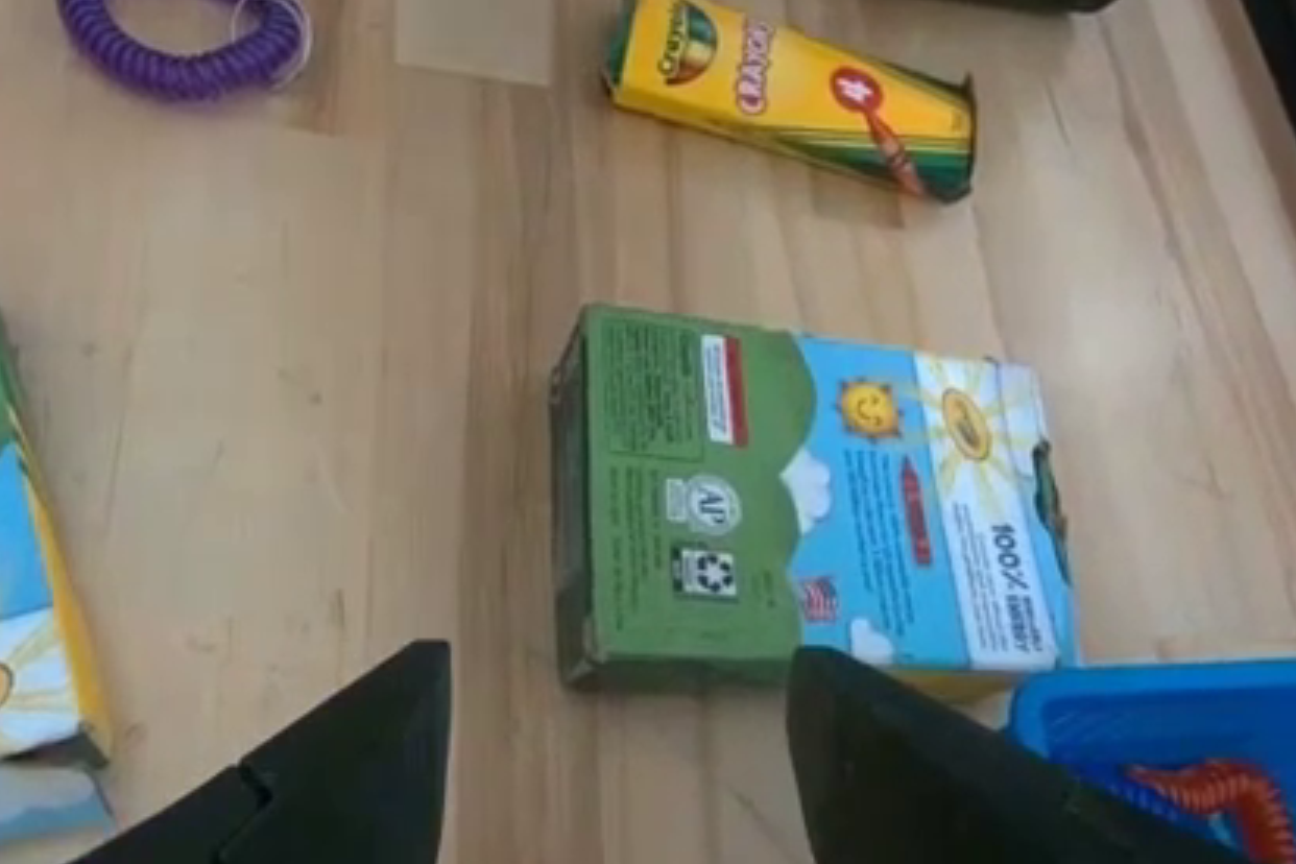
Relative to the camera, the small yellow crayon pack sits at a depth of ten inches.
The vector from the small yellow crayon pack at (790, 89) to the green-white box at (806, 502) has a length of five inches.
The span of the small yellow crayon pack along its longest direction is four inches.
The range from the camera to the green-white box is eight inches.
